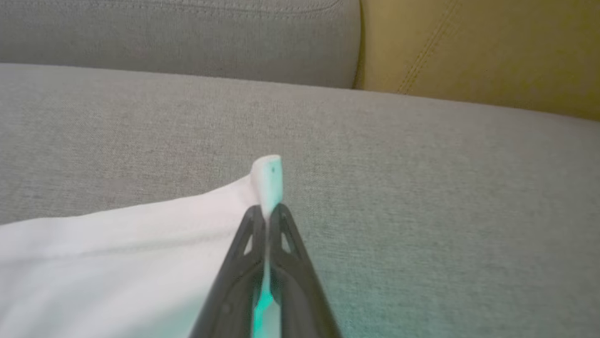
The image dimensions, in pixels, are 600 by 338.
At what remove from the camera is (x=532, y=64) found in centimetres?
29.2

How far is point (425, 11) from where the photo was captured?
300 mm

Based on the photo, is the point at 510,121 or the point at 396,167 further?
the point at 510,121

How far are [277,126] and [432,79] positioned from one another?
0.698 feet

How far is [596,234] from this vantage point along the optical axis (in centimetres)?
16.5

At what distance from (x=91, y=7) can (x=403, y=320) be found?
0.356m

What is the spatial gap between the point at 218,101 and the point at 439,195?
0.429 feet

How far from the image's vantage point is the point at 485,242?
0.489 ft

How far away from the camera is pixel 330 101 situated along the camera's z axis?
19.7cm

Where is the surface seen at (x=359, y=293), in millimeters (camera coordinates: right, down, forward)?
(24, 50, 124)

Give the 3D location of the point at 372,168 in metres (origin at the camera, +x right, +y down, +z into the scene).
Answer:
(0.037, 0.000, 0.165)

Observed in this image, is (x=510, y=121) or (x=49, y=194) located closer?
(x=49, y=194)

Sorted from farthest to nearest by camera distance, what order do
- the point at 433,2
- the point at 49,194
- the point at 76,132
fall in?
1. the point at 433,2
2. the point at 76,132
3. the point at 49,194

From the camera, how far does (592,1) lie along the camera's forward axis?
243mm

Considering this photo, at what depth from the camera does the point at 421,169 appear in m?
0.171

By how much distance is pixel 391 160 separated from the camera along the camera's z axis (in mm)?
171

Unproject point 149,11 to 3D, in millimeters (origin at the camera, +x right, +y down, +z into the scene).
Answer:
(-143, -150, 287)

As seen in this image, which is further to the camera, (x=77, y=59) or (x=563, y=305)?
(x=77, y=59)

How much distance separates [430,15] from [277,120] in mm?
205

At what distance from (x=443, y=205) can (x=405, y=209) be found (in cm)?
2.0

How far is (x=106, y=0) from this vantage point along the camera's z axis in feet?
0.915

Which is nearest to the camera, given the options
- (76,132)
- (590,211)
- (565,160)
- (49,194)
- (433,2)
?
(49,194)
